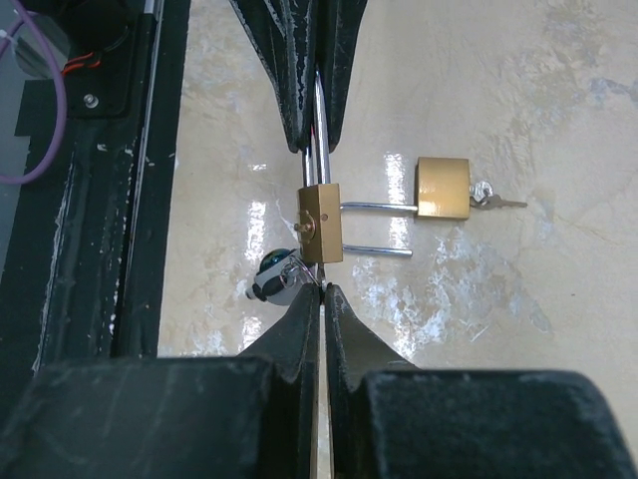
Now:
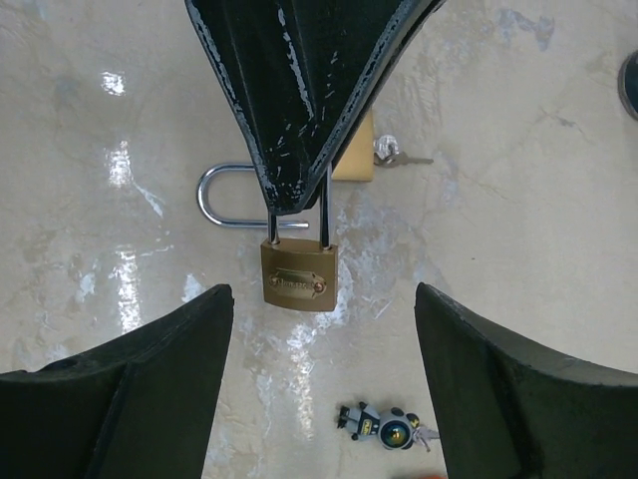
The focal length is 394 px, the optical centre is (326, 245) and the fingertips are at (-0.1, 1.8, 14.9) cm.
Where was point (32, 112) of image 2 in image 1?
[223, 169]
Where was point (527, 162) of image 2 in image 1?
[629, 207]
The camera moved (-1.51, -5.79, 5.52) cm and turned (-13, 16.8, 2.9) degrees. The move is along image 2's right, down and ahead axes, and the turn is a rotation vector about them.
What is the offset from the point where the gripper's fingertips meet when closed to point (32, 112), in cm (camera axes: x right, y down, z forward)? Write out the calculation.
Same point in image 1: (223, 169)
Lens distortion: small
With the camera's turn undone = (223, 169) rotated by (13, -16.8, -2.9) degrees = (62, 61)
Disparity in y = 61 − 112 = -51 px
Pixels from centre = 61 − 245 = -184 px
Depth = (focal length × move down − pixels from centre × move ahead) ÷ disparity = (394 × (-5.79) − (-184) × 5.52) ÷ (-51) = (-2281.26 − (-1015.68)) ÷ (-51) = -1265.58 ÷ (-51) = 24.8 cm
Right of the camera ≈ -18.9 cm
Down from the camera ≈ -8.5 cm
Offset = (right, down, depth) − fingertips = (-18.9, -8.5, 24.8) − (-0.1, 1.8, 14.9) = (-18.8, -10.3, 9.9) cm
Would closing now pinch that exact spot? no
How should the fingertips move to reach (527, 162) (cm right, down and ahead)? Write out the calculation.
Same point in image 1: (629, 207)
Lens distortion: small
With the camera's turn undone = (629, 207) rotated by (13, -16.8, -2.9) degrees = (481, 115)
Disparity in y = 115 − 162 = -47 px
Pixels from centre = 115 − 245 = -130 px
Depth = (focal length × move down − pixels from centre × move ahead) ÷ disparity = (394 × (-5.79) − (-130) × 5.52) ÷ (-47) = (-2281.26 − (-717.6)) ÷ (-47) = -1563.66 ÷ (-47) = 33.3 cm
Right of the camera ≈ 17.2 cm
Down from the camera ≈ -7.1 cm
Offset = (right, down, depth) − fingertips = (17.2, -7.1, 33.3) − (-0.1, 1.8, 14.9) = (17.3, -8.9, 18.4) cm
Would closing now pinch that exact spot? no
